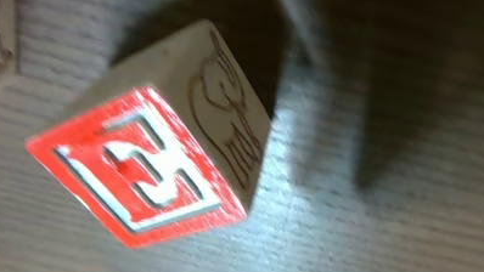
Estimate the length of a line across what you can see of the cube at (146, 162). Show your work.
True span ≈ 4.0 cm
Edges: (82, 201), (256, 96)
Apparent span = sqrt((256 - 82)^2 + (201 - 96)^2) = 203 px
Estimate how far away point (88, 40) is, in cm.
8.6
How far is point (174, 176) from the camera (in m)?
0.066
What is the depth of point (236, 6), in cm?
7.8
